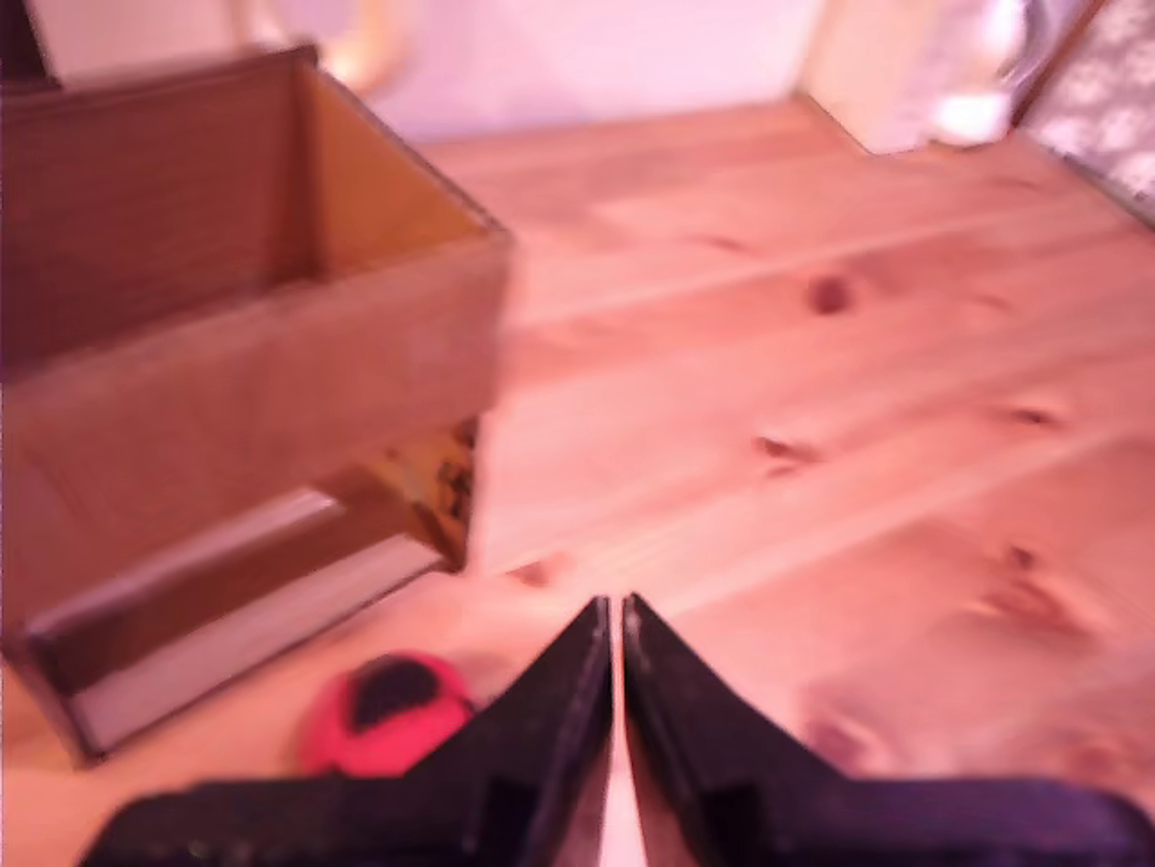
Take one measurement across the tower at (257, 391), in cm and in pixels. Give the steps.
Actual span ~ 20.3 cm
Edges: (256, 55), (259, 662)
Span in pixels = sqrt((259 - 256)**2 + (662 - 55)**2) = 607 px
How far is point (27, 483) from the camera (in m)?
0.168
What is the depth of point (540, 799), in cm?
6.7
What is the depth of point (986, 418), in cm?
45.3
